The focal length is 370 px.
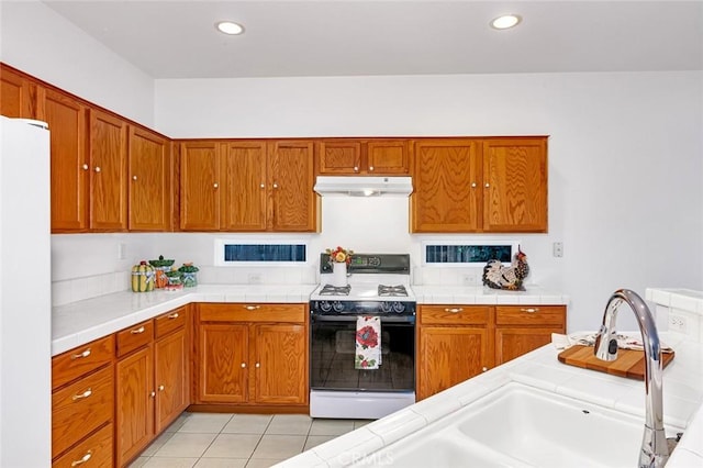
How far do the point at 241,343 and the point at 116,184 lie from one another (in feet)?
4.48

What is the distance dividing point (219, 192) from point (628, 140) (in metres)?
3.48

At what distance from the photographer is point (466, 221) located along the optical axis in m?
2.94

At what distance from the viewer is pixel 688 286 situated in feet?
10.1

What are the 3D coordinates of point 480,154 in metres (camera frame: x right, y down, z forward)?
(1.02, -0.63, 2.91)

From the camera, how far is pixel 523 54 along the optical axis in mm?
2805

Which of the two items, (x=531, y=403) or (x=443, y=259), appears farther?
(x=443, y=259)

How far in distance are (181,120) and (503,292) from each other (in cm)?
310

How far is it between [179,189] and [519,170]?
2735 mm

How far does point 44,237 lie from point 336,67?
238 centimetres

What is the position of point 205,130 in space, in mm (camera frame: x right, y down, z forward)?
(-1299, -926, 3277)

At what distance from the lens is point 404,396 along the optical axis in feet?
8.71

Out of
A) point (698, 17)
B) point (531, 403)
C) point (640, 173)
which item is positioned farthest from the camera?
point (640, 173)

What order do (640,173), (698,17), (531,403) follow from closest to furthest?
1. (531,403)
2. (698,17)
3. (640,173)

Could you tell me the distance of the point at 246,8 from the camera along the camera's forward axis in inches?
86.7

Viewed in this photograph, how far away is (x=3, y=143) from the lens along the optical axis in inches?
49.6

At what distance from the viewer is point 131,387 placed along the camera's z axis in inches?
82.1

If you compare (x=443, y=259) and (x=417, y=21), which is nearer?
(x=417, y=21)

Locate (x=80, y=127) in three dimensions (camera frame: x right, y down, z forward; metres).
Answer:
(-1.50, -0.59, 2.03)

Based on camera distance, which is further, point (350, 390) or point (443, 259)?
point (443, 259)

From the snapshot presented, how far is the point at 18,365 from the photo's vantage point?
4.38 ft

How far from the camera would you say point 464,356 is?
2.66m

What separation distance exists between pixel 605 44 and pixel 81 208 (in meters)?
3.60
